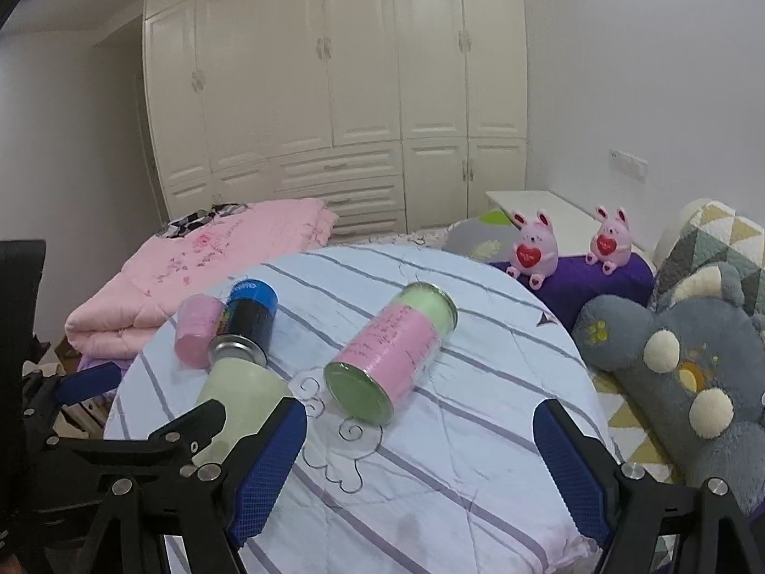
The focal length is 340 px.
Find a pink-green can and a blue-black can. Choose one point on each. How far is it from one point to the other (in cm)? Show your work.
Pink-green can: at (370, 378), depth ≈ 24.4 cm
Blue-black can: at (251, 308), depth ≈ 33.6 cm
Gap across the image ≈ 15.4 cm
Depth gap = 33.6 - 24.4 = 9.2 cm
Straight-line distance = √(gap across the image² + depth gap²) = √(15.4² + 9.2²) = 17.9 cm
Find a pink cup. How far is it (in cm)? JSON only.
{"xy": [199, 313], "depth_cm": 33.7}
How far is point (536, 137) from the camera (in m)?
1.76
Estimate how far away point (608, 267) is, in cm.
75.4
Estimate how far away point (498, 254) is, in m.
1.15
